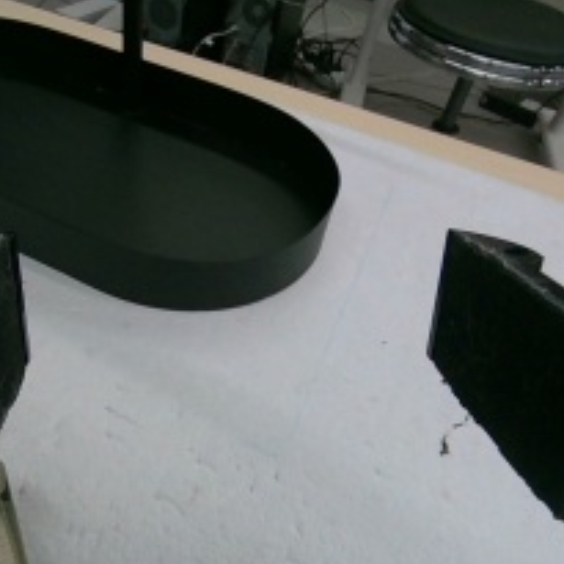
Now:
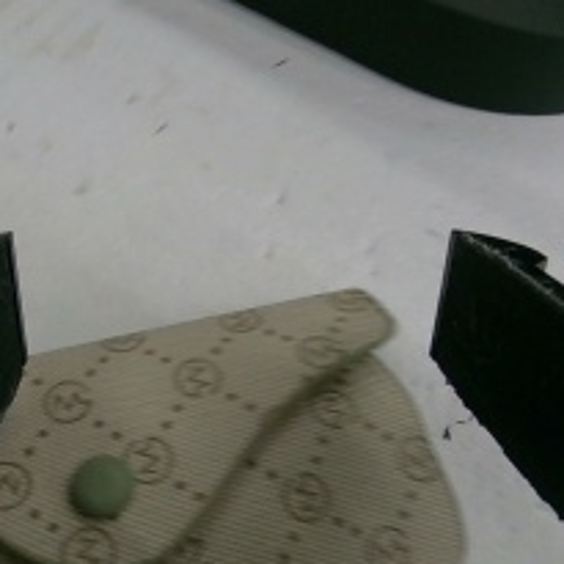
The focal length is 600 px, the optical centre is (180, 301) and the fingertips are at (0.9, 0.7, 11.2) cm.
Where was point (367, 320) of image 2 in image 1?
out of view
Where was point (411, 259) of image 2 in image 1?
[87, 432]
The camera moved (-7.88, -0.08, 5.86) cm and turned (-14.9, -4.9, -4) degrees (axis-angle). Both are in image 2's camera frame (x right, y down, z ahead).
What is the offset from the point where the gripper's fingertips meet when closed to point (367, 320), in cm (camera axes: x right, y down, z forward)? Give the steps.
In image 1: out of view, so can't triangulate
Depth by eye ≈ 12.0 cm
Right of the camera = (x - centre x) * depth / focal length = (367 - 180) * 12.0 / 600 = 3.7 cm
Down from the camera = (y - centre y) * depth / focal length = (320 - 301) * 12.0 / 600 = 0.4 cm
From the fingertips = (right, down, depth) - fingertips = (3.7, 0.4, 12.0) - (0.9, 0.7, 11.2) = (2.8, -0.3, 0.8) cm
Is that point where the fingertips would close? maybe
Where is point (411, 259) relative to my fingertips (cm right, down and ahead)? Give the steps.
In image 1: (87, 432)
Lens distortion: small
Corrected for the turn = (87, 432) rotated by (14.9, 4.9, 4) degrees = (137, 269)
Disparity in x = 137 - 411 = -274 px
Pixels from centre = 137 - 180 = -43 px
Depth = (focal length * move right - pixels from centre * move ahead) / disparity = (600 * (-7.88) - (-43) * 5.86) / (-274) = (-4728 - (-251.98)) / (-274) = -4476.02 / (-274) = 16.3 cm
Right of the camera = (x - centre x) * depth / focal length = (411 - 180) * 16.3 / 600 = 6.3 cm
Down from the camera = (y - centre y) * depth / focal length = (259 - 301) * 16.3 / 600 = -1.1 cm
From the fingertips = (right, down, depth) - fingertips = (6.3, -1.1, 16.3) - (0.9, 0.7, 11.2) = (5.4, -1.8, 5.1) cm
Is that point where the fingertips would close? no
